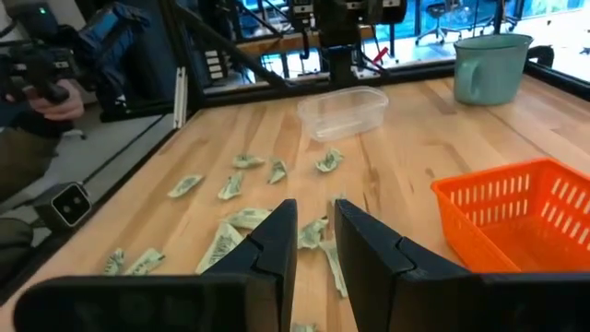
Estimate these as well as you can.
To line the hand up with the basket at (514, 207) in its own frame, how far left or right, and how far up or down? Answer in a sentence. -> Move 190 millimetres right and 75 millimetres down.
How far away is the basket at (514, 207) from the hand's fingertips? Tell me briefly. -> Roughly 250 millimetres.
